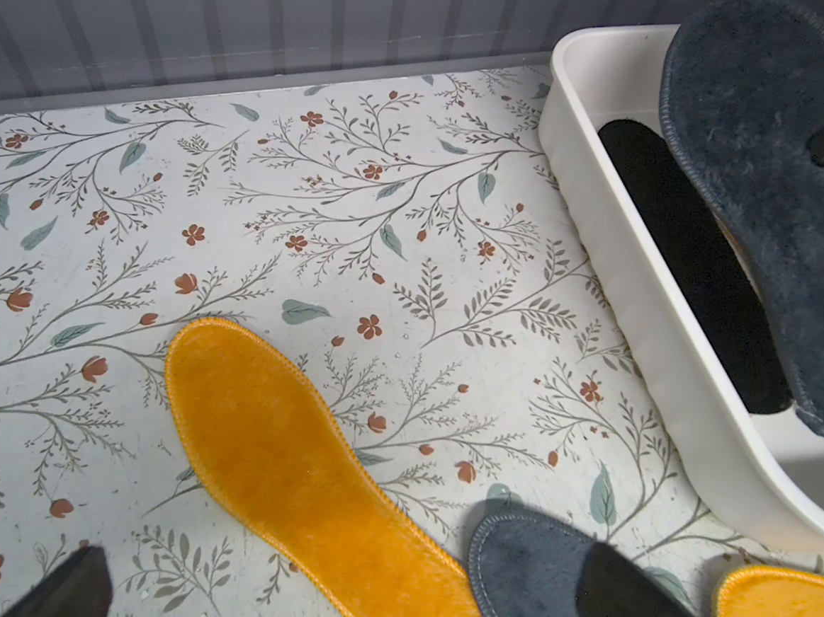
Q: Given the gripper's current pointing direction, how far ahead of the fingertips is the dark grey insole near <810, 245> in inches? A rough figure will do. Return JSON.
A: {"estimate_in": 7}
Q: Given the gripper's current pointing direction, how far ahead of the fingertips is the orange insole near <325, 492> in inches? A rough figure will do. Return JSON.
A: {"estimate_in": 5}
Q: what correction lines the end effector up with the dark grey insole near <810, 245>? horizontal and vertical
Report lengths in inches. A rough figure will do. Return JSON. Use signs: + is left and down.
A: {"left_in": -9, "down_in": 0}
